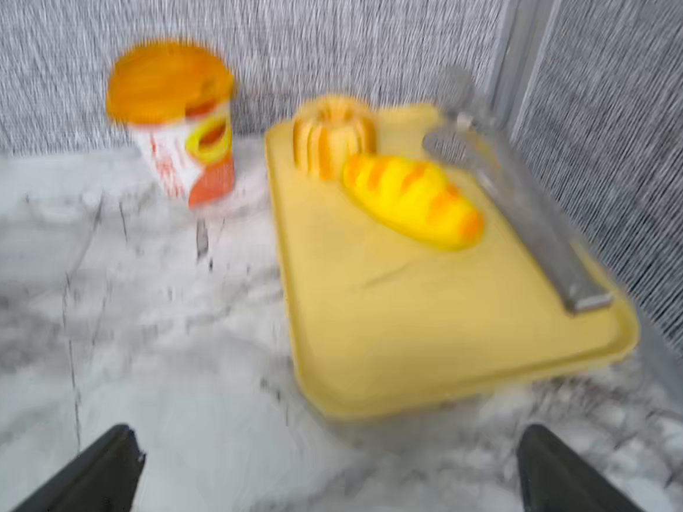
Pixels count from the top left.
Q1. If the orange-lidded cup at column 178, row 123 slid into the bread roll at column 412, row 200, which way would the bread roll at column 412, row 200 get knocked from the camera's view, right or left?
A. right B. left
A1. A

Q2. If the orange-lidded cup at column 178, row 123 were moved halfway toward the small cake at column 334, row 135, would it then be left of the small cake at column 334, row 135 in the camera's view?
A. yes B. no
A2. A

Q3. Cropping away the lower part of the picture bit by bit, which of the bread roll at column 412, row 200 or the orange-lidded cup at column 178, row 123 is the last to remain?
A. the orange-lidded cup B. the bread roll
A3. A

